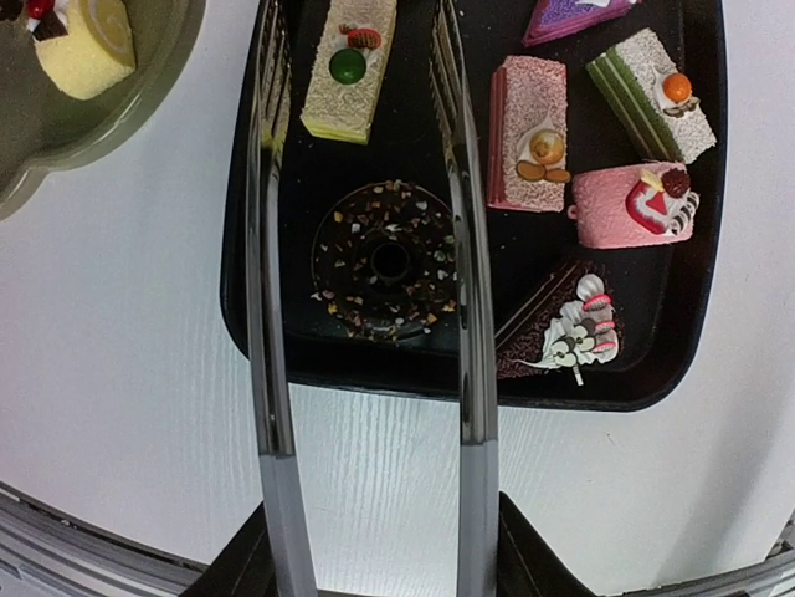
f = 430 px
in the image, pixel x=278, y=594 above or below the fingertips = below
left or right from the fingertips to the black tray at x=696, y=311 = right
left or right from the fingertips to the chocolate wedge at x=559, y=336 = right
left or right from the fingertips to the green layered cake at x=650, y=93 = right
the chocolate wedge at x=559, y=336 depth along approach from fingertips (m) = 0.085
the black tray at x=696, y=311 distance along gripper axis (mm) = 99
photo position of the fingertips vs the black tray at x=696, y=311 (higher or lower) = lower
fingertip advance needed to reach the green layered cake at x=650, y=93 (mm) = 117
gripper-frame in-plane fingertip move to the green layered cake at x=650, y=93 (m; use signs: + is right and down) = [0.120, -0.103]
